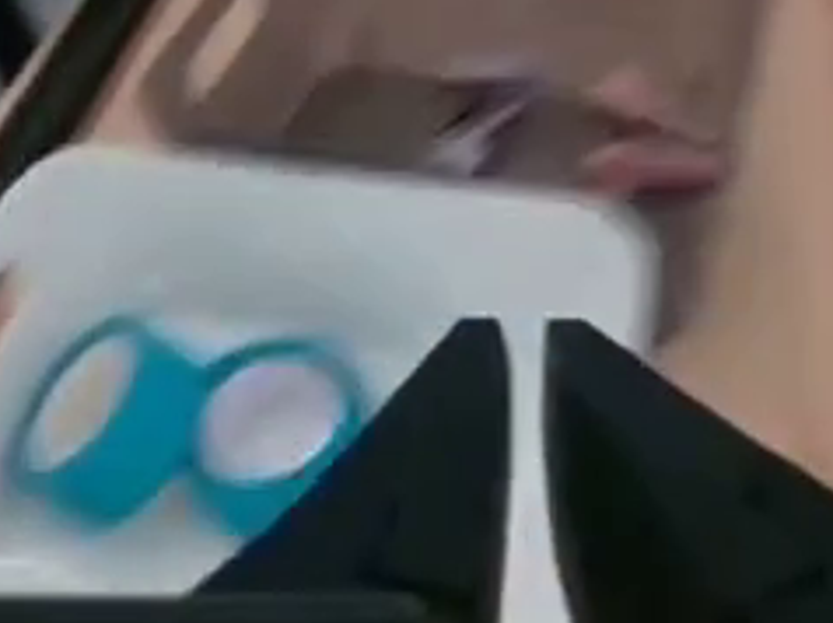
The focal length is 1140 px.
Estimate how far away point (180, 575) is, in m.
0.329
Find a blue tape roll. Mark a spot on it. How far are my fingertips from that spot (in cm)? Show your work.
Where the fingertips would meet: at (529, 367), depth: about 11.0 cm
Blue tape roll: at (110, 477), depth: about 32.4 cm
Ahead = object depth - fingertip depth = 32.4 - 11.0 = 21.4 cm
Right of the fingertips: about -10.0 cm
Down from the fingertips: about 6.9 cm
Distance = sqrt(ahead^2 + right^2 + down^2) = sqrt(21.4^2 + (-10.0)^2 + 6.9^2) = 24.6 cm
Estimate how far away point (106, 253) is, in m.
0.373
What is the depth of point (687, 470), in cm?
7.3
